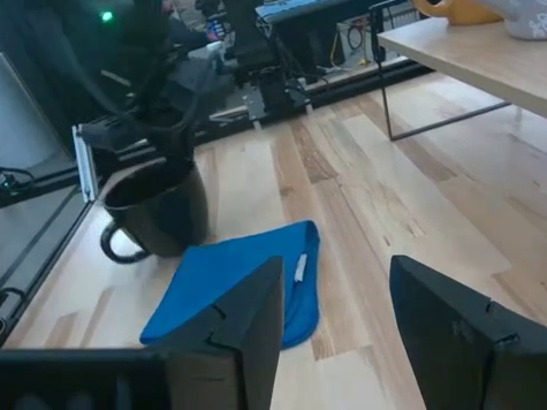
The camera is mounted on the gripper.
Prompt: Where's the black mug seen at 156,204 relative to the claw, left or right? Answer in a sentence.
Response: The black mug seen at 156,204 lies to the gripper's left.

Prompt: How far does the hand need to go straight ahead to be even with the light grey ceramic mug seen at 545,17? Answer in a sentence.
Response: The gripper's remaining advance to be level with the light grey ceramic mug seen at 545,17 is 21.4 centimetres.

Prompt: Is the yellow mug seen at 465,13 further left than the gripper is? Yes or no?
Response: no

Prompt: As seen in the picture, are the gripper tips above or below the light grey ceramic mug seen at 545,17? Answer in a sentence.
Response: The gripper tips appear below the light grey ceramic mug seen at 545,17 in the picture.

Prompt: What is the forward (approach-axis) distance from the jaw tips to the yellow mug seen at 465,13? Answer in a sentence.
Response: In the gripper's forward direction, the gap from the tips to the yellow mug seen at 465,13 measures 33.1 centimetres.

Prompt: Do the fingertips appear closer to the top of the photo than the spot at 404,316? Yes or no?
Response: Yes.

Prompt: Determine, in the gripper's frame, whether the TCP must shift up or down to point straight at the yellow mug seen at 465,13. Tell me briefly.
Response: Move the gripper up.

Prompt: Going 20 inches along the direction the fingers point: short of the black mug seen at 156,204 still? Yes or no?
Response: no

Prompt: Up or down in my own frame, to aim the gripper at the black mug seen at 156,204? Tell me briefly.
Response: It's down in the gripper's frame.

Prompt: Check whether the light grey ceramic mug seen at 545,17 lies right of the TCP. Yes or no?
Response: yes

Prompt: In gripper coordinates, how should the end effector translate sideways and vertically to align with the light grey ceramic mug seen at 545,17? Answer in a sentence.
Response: The gripper should go 17.3 centimetres to the right and 8.9 centimetres up.

